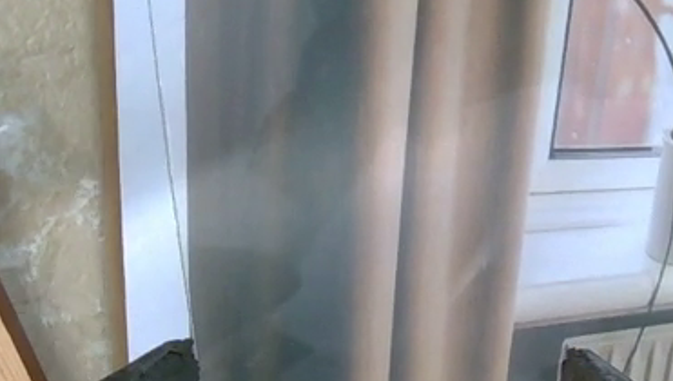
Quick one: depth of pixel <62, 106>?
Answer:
roughly 202 mm
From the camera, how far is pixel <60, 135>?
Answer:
roughly 204 mm
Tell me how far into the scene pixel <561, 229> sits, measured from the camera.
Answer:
roughly 258 mm
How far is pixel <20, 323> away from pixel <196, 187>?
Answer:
roughly 58 mm
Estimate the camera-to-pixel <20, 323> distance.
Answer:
roughly 214 mm
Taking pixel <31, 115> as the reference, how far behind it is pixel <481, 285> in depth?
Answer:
roughly 56 mm
